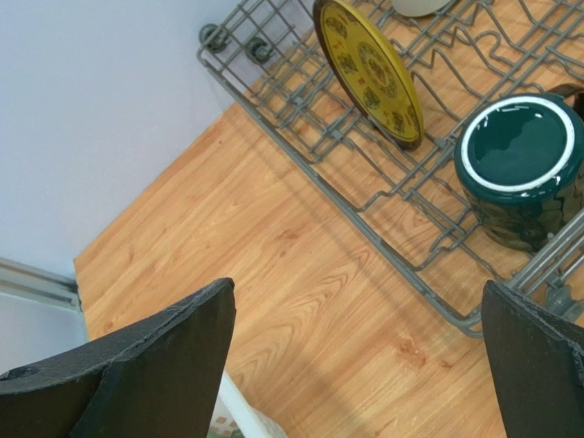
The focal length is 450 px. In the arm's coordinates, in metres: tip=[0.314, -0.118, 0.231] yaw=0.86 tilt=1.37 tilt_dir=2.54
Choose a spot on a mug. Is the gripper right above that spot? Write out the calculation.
Mug: at (525, 167)
Where the gripper would land: (502, 387)
Offset right in the picture ~ 0.050 m
Offset up in the picture ~ 0.115 m
Picture right, in the arm's axes = (cos(yaw), sin(yaw)) = (cos(0.86), sin(0.86)) = (0.652, 0.758)
Picture up, in the arm's axes = (-sin(yaw), cos(yaw)) = (-0.758, 0.652)
Move = offset right * picture right + offset up * picture up = 0.050 * (0.652, 0.758) + 0.115 * (-0.758, 0.652) = (-0.055, 0.113) m
New position = tip + move = (0.314, -0.118) + (-0.055, 0.113) = (0.259, -0.005) m
Distance to move = sqrt((-0.055)**2 + 0.113**2) = 0.126 m
Lined up (within 0.02 m)? 0.126 >= 0.02, so no
